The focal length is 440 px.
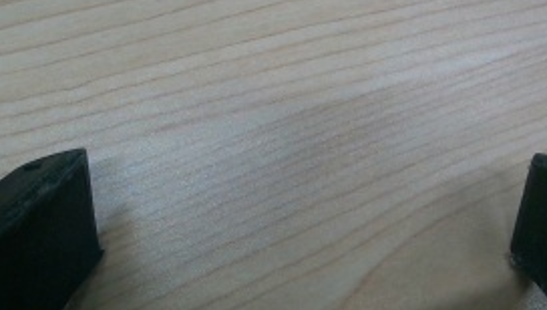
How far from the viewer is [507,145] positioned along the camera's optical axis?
0.11 metres

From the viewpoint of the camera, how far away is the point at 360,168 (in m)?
0.11

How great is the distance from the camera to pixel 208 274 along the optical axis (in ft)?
0.31

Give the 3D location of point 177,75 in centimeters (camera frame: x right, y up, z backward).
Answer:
(-2.6, 2.1, -11.6)

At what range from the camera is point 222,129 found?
0.359 ft

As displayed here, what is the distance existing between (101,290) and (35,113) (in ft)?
0.16

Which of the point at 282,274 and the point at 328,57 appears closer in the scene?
the point at 282,274

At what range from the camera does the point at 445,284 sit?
0.09 metres

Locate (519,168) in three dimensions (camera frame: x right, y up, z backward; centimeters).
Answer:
(6.0, -0.3, -10.7)

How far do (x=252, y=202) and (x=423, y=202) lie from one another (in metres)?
0.04

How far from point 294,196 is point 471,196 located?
0.04m

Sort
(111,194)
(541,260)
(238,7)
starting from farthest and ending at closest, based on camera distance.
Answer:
(238,7) → (111,194) → (541,260)

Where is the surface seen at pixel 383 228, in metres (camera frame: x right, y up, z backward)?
(0.025, -0.017, -0.099)

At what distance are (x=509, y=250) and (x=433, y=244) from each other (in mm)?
17

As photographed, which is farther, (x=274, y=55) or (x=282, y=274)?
(x=274, y=55)

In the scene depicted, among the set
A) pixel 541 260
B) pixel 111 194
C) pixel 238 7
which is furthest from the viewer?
pixel 238 7

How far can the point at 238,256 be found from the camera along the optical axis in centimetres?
9.6

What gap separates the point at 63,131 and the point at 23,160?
0.45 inches

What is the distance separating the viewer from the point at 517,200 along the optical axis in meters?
0.10

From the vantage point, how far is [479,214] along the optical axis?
0.332 feet

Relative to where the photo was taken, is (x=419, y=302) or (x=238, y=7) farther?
(x=238, y=7)

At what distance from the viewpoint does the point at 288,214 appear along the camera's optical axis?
0.329 feet

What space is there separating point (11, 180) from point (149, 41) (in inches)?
2.37
